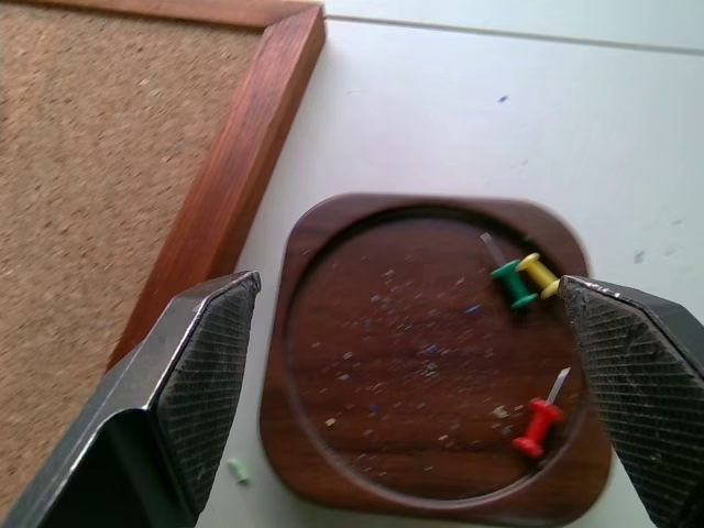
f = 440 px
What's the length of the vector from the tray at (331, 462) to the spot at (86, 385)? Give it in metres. The distance is about 0.074 metres.
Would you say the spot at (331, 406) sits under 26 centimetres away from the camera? yes
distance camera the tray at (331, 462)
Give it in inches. Depth: 4.3 inches.
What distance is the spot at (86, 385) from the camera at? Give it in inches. Maybe 4.8 inches.
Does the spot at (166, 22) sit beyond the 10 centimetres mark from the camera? yes
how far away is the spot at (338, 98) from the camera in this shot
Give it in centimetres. I'd say 15.9 centimetres.
